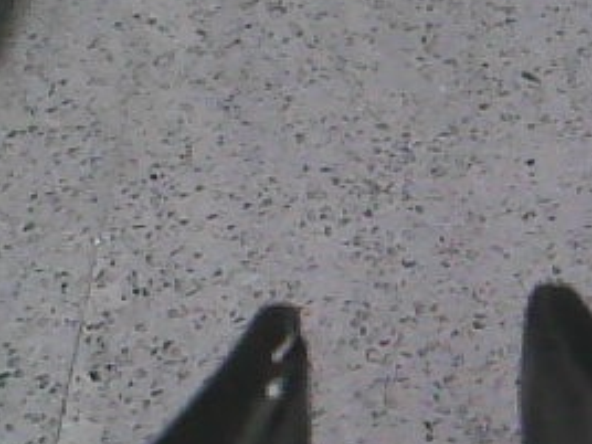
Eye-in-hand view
> I need to know if the point at <358, 438> is closer than 50 cm to the camera.
Yes.
> Checking: how far is the point at <252, 277> from my camera right now? Use a full sentence.
The distance from the camera to the point at <252, 277> is 29.4 cm.
> camera to the point at <65, 387> distance pls
Use a full sentence.
From the lens, the point at <65, 387> is about 28.0 cm away.
> If you measured straight from the point at <533, 213> to the point at <381, 206> with a ruler, what would you get? Use a full sentence.
The segment joining the point at <533, 213> and the point at <381, 206> has a length of 4.2 cm.
> How far away does the point at <381, 206> sit from the point where this was shot? Use a full sentence.
The point at <381, 206> has a depth from the camera of 30.3 cm.
